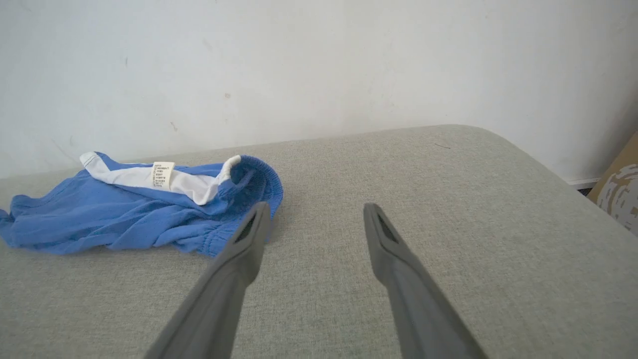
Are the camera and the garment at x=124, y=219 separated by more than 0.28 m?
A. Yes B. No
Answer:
B
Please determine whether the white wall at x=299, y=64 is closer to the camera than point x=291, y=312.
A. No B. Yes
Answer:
A
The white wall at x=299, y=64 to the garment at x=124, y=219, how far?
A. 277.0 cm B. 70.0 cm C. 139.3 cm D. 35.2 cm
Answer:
D
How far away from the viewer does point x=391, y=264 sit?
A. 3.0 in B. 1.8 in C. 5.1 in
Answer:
A
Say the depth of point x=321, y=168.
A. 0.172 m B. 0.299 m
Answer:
B
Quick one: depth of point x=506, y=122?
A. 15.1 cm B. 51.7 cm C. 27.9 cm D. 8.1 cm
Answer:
B
